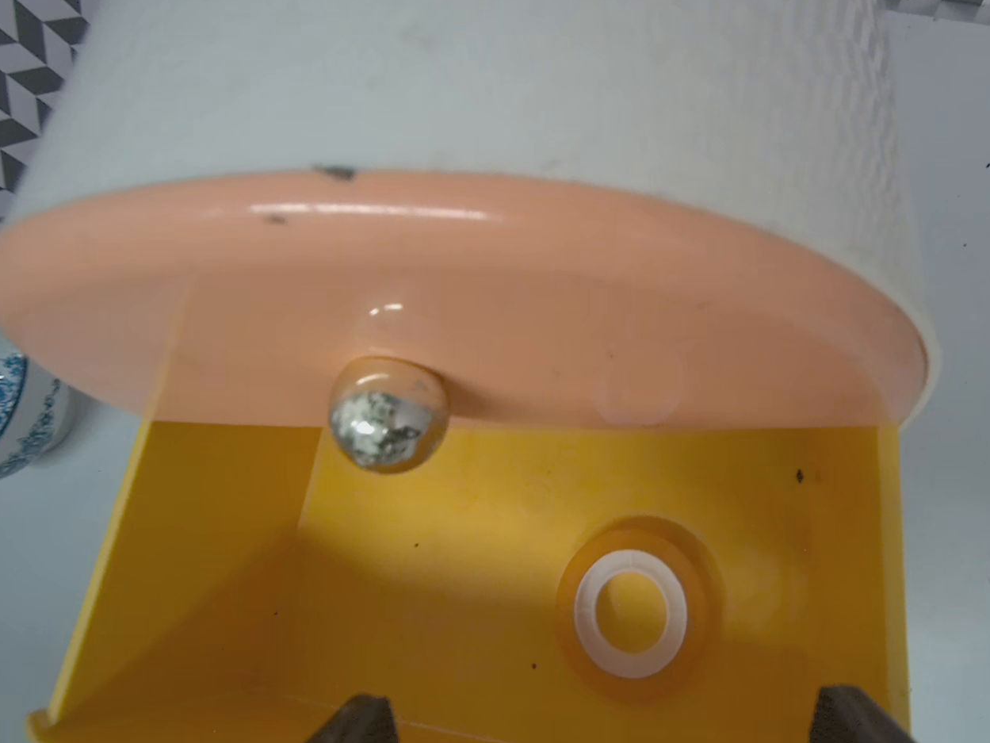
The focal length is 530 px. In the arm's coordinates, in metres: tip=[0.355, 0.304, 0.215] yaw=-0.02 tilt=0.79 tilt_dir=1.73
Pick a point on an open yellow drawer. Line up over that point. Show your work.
Open yellow drawer: at (198, 568)
Going straight down, the gripper lands at: (625, 646)
Error right in the image ≈ -0.146 m
Error up in the image ≈ 0.023 m
Image right, in the arm's axes = (cos(yaw), sin(yaw)) = (cos(-0.02), sin(-0.02)) = (1.000, -0.020)
Image up, in the arm's axes = (-sin(yaw), cos(yaw)) = (0.020, 1.000)
Move = error right × image right + error up × image up = -0.146 × (1.000, -0.020) + 0.023 × (0.020, 1.000) = (-0.146, 0.026) m
Target = tip + move = (0.355, 0.304) + (-0.146, 0.026) = (0.209, 0.330) m
Distance to move = √((-0.146)² + 0.026²) = 0.148 m
Lined up before the move (within 0.02 m)? 0.148 ≥ 0.02, so no
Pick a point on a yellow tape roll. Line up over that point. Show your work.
Yellow tape roll: at (630, 564)
Going straight down, the gripper lands at: (625, 646)
Error right in the image ≈ 0.002 m
Error up in the image ≈ 0.026 m
Image right, in the arm's axes = (cos(yaw), sin(yaw)) = (cos(-0.02), sin(-0.02)) = (1.000, -0.020)
Image up, in the arm's axes = (-sin(yaw), cos(yaw)) = (0.020, 1.000)
Move = error right × image right + error up × image up = 0.002 × (1.000, -0.020) + 0.026 × (0.020, 1.000) = (0.003, 0.026) m
Target = tip + move = (0.355, 0.304) + (0.003, 0.026) = (0.358, 0.330) m
Distance to move = √(0.003² + 0.026²) = 0.026 m
Lined up before the move (within 0.02 m)? 0.026 ≥ 0.02, so no
